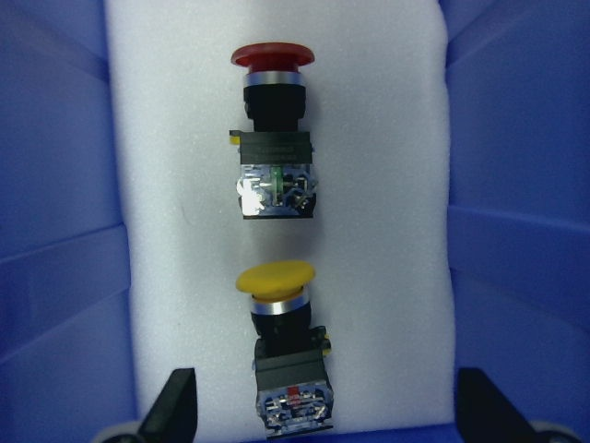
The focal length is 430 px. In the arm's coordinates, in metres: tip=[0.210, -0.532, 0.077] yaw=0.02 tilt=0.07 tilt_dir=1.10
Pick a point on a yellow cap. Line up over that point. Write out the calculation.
Yellow cap: pixel (273, 281)
Going straight down, the gripper lands at: (319, 334)
Error right in the picture: about -0.022 m
Error up in the picture: about 0.028 m
Picture right, in the arm's axes = (cos(yaw), sin(yaw)) = (cos(0.02), sin(0.02)) = (1.000, 0.020)
Picture up, in the arm's axes = (-sin(yaw), cos(yaw)) = (-0.020, 1.000)
Move = error right * picture right + error up * picture up = -0.022 * (1.000, 0.020) + 0.028 * (-0.020, 1.000) = (-0.023, 0.028) m
Target = tip + move = (0.210, -0.532) + (-0.023, 0.028) = (0.187, -0.504) m
Length of the move = sqrt((-0.023)^2 + 0.028^2) = 0.036 m
Lined up to begin with (within 0.02 m)? 0.036 >= 0.02, so no
